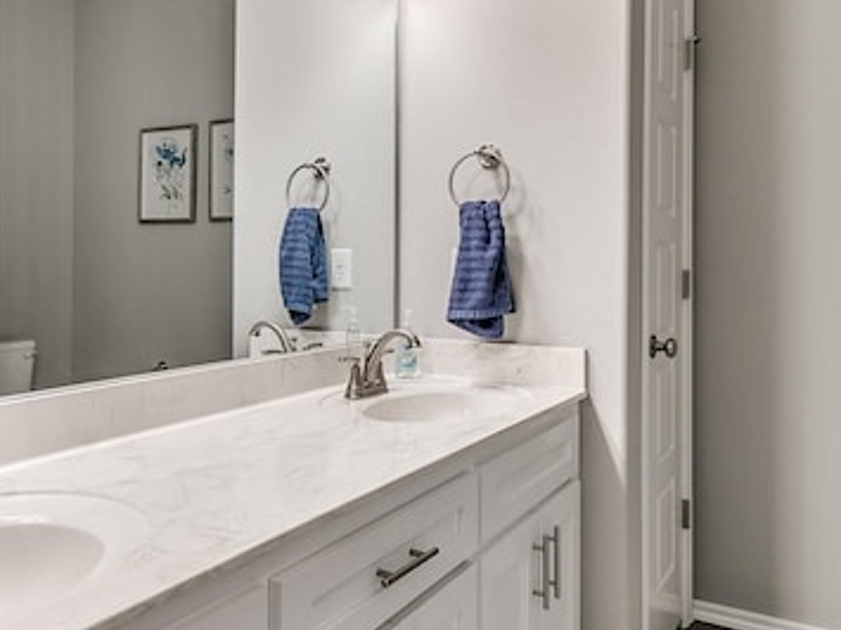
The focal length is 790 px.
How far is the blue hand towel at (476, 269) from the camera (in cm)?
202.1
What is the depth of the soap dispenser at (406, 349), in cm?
214.6
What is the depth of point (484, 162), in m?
2.107
